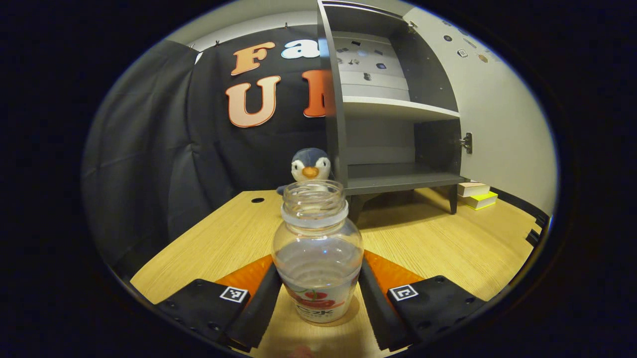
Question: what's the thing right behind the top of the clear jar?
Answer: it's a plush penguin.

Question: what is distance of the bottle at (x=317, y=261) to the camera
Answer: Around 0.094 m.

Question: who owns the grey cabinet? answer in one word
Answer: unknown

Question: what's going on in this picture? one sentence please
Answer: a gripper is around a clear container on a light wooden surface, with a grey cabinet, a stuffed animal and a dark curtain with big letters behind it.

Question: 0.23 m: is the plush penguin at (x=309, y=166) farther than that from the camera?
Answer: Yep.

